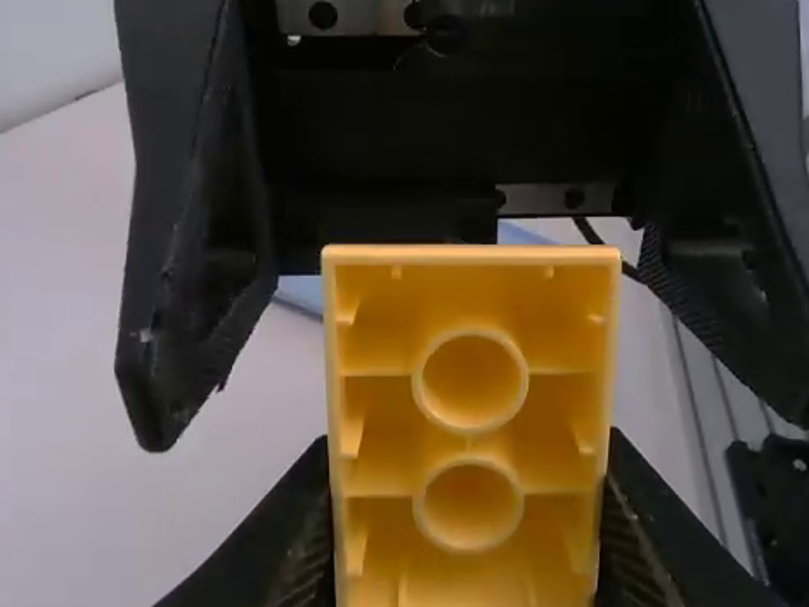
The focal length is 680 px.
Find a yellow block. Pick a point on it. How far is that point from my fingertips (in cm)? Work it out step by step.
Where the fingertips would meet: pixel (472, 469), depth ≈ 9.5 cm
Yellow block: pixel (475, 432), depth ≈ 7.6 cm
Ahead = object depth − fingertip depth = 7.6 − 9.5 = -1.9 cm
Right of the fingertips ≈ 0.0 cm
Down from the fingertips ≈ -1.1 cm
Total distance = √(ahead² + right² + down²) = √((-1.9)² + 0.0² + (-1.1)²) = 2.2 cm
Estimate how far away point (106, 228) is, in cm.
55.0
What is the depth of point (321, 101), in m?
0.14
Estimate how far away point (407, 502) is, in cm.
7.9
